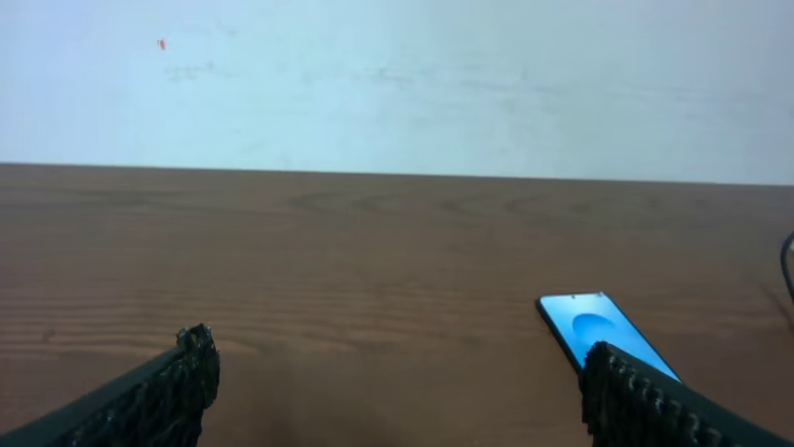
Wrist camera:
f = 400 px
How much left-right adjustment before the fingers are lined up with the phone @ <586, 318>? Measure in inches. 6.6 to the right
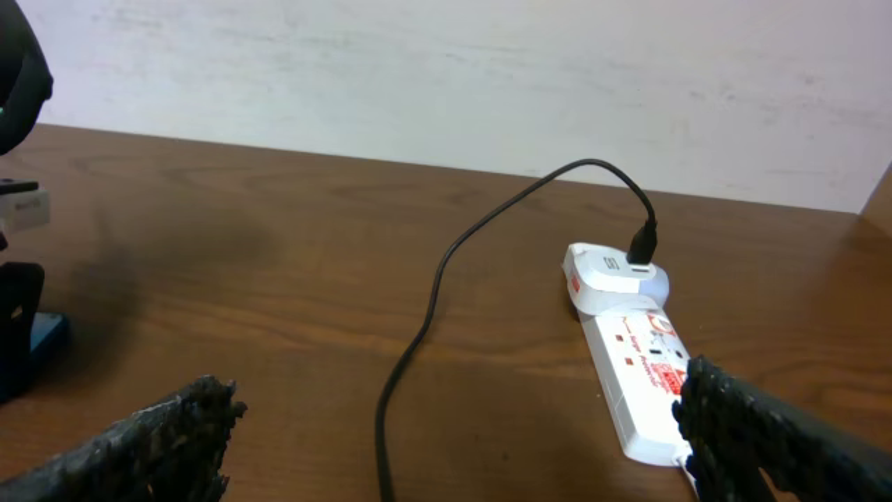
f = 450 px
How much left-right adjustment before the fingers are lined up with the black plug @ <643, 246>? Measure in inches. 6.5 to the right
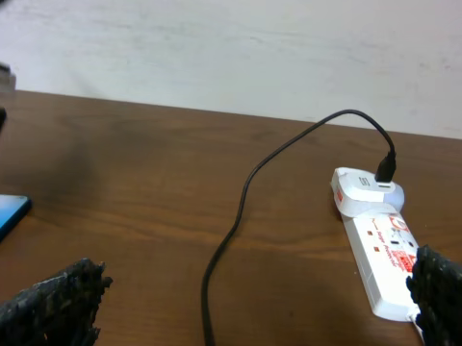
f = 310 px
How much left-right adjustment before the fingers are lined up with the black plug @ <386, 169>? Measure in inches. 6.4 to the right
